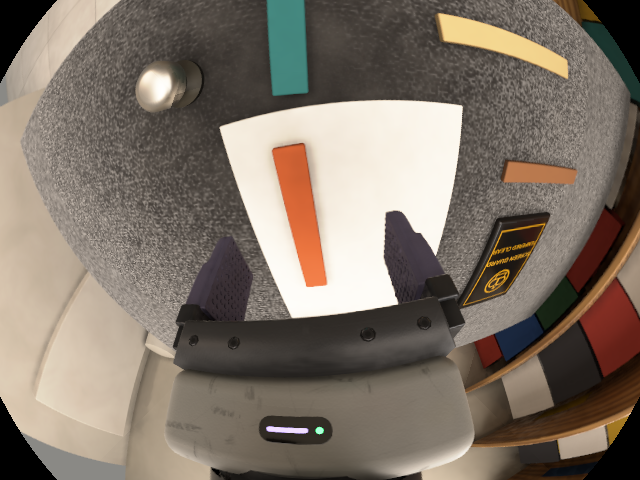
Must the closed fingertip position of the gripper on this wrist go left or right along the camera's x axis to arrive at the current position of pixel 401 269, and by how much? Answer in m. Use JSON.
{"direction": "right", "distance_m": 0.045}

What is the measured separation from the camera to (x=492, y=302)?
0.380 metres

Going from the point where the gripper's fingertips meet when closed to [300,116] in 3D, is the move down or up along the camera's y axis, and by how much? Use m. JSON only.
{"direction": "up", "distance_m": 0.104}

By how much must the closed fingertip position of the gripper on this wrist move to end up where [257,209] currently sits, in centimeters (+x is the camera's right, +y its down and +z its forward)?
(-5.7, -3.5, 7.6)

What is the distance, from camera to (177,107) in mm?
132

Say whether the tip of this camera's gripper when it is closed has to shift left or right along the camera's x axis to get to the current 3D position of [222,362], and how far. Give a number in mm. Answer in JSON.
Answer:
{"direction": "left", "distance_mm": 26}

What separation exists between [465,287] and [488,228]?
0.433ft

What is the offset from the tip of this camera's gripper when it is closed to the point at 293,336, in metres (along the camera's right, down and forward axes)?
(-0.003, 0.025, -0.070)

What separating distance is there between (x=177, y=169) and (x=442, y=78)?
0.864 feet

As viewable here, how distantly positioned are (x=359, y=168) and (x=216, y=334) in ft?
0.558

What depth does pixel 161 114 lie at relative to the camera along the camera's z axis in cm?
13.7

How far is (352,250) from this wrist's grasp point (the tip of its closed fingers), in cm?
12.4

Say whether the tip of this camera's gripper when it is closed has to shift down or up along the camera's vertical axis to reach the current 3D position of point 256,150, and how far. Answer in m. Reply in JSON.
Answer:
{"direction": "up", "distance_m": 0.082}

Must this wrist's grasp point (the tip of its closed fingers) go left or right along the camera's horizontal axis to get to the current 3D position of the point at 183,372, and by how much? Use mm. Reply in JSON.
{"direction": "left", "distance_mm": 42}

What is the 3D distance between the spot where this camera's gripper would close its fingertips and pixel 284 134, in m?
0.100

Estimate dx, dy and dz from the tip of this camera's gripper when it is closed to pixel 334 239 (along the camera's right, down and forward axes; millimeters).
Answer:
(21, -5, 105)

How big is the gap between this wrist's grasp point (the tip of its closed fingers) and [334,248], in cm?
11.5

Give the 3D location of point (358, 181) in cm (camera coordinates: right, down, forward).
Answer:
(3.6, -5.4, 19.2)

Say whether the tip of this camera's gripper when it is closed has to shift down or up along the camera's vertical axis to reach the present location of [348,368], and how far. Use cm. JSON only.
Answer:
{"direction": "down", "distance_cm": 3.0}

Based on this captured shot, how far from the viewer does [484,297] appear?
334 millimetres
